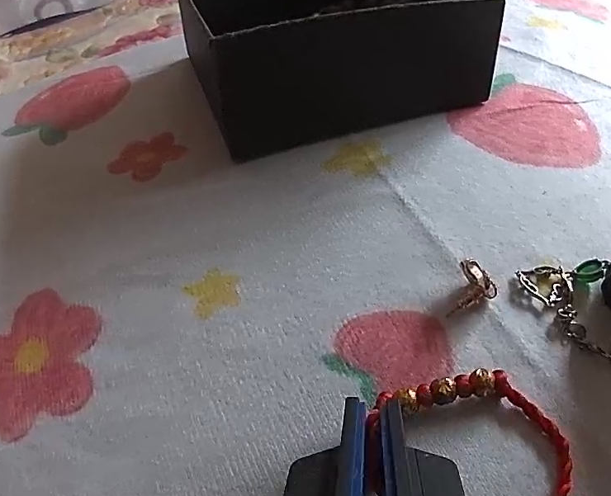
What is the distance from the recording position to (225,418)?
0.433 feet

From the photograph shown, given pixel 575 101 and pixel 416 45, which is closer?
pixel 416 45

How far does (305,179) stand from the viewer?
19.8cm

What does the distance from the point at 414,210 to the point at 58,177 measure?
0.530 feet

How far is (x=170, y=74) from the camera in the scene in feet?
0.906

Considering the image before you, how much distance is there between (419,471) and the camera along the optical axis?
88mm

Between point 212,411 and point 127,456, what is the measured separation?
28mm

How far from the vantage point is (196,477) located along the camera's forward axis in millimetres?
120

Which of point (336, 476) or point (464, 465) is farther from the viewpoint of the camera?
point (464, 465)

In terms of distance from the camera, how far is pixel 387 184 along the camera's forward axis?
0.193 meters

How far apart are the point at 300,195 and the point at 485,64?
107 millimetres

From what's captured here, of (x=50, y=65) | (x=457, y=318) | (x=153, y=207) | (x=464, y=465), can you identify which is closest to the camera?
(x=464, y=465)

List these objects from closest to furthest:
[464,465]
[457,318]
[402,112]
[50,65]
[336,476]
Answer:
[336,476] < [464,465] < [457,318] < [402,112] < [50,65]

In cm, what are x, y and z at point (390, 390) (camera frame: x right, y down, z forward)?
(2.3, 3.9, 13.3)

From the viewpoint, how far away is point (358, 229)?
6.95 inches

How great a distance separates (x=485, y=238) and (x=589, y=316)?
4.5cm

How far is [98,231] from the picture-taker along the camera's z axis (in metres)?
0.188

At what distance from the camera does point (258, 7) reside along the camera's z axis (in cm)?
27.7

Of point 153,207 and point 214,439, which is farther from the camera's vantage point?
point 153,207

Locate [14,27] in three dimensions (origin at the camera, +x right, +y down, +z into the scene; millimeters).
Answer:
(-1194, -894, 1667)

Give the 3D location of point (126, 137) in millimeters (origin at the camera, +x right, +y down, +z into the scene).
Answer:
(-88, -54, 234)

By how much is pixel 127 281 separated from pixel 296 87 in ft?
0.315

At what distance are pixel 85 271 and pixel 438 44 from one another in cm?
16.6
